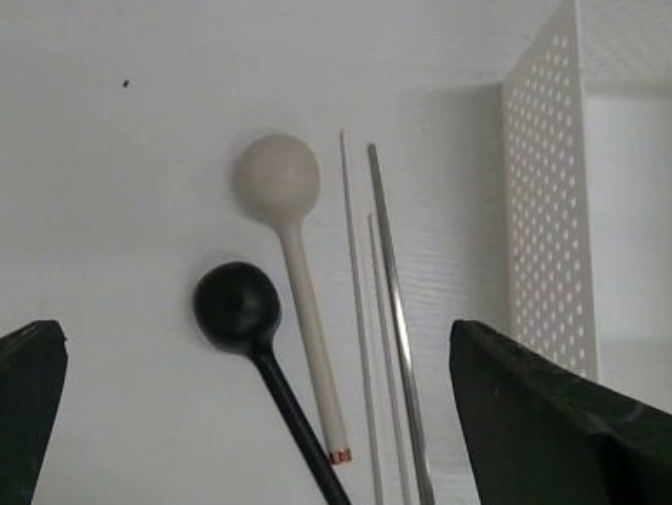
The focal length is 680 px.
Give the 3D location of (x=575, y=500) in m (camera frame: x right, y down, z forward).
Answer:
(0.030, 0.032, 0.089)

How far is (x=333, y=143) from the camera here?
38.5cm

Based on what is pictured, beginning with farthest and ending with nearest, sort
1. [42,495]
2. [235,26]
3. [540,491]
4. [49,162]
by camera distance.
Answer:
[235,26] > [49,162] > [42,495] > [540,491]

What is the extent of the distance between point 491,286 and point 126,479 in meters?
0.218

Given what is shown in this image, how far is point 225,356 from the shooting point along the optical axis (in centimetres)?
35.7

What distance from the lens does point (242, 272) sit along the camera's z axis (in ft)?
1.133

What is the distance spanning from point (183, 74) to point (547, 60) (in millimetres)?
195

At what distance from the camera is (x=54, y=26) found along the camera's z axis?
38.5 centimetres

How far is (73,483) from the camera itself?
33.8cm

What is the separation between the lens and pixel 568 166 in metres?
0.303

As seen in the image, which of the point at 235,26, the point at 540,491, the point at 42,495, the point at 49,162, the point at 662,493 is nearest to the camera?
the point at 662,493

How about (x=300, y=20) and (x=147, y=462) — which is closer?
(x=147, y=462)

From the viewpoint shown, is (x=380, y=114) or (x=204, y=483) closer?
(x=204, y=483)

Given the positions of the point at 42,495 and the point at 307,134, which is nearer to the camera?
the point at 42,495

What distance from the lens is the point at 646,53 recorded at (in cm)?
36.3

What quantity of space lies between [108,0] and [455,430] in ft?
1.023

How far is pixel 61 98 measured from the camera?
37.7 centimetres

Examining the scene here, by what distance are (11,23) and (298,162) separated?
19.3cm

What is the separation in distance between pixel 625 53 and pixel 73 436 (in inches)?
13.69

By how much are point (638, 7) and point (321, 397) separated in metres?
0.239

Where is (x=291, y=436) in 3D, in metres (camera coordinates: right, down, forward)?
(-0.024, 0.095, 0.352)

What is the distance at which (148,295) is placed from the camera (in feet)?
1.179

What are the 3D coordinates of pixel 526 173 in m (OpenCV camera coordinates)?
(0.096, -0.040, 0.354)
